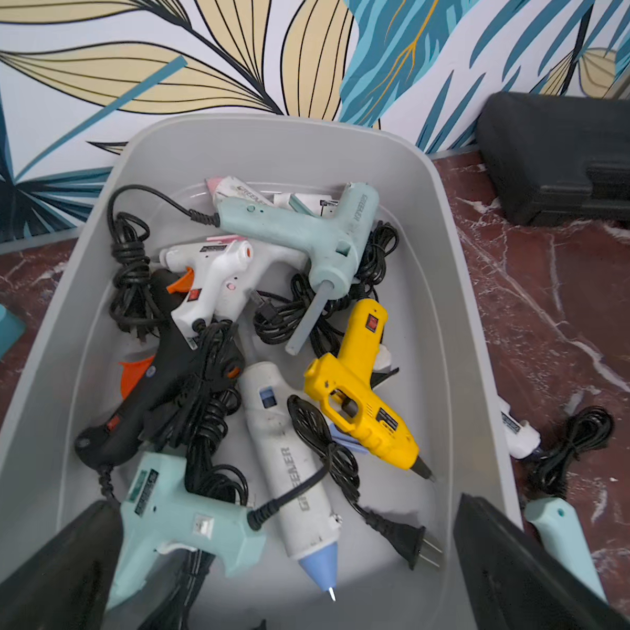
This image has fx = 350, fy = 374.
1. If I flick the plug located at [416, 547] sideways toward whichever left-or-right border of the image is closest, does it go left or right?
right
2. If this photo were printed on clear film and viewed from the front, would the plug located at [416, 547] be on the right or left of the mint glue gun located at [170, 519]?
right
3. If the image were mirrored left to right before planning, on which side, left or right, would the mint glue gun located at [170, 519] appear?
right
